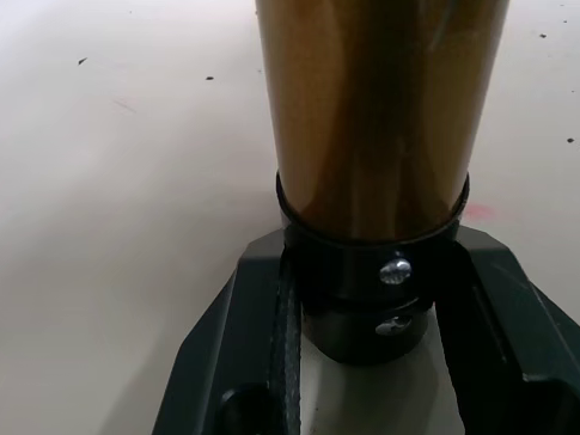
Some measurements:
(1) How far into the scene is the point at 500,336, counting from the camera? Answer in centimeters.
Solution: Close to 6.2 cm.
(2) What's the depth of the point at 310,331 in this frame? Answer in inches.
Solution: The depth is 3.6 in.
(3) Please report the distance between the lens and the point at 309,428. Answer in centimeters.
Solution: 8.9 cm from the camera.
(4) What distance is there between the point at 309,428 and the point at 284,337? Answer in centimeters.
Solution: Close to 3.4 cm.
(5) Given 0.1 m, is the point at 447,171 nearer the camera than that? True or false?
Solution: True.
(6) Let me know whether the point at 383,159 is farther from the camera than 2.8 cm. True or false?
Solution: True.
